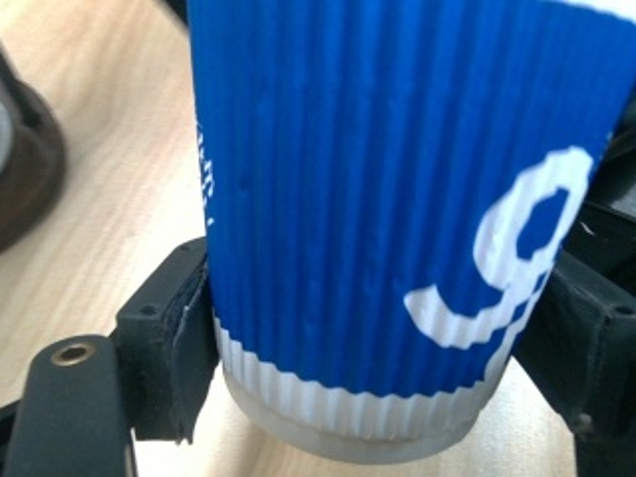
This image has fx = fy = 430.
The estimated depth of the point at (x=581, y=313) from the camera is 2.8 inches.
The vector from the cup located at (x=392, y=199) to the point at (x=161, y=277) has a length of 1.9 inches.
Looking through the camera, the cup located at (x=392, y=199) is about 2.0 inches away.
The point at (x=328, y=406) lies at roughly 2.7 inches from the camera.
The point at (x=161, y=277) appears at a camera distance of 3.1 inches.
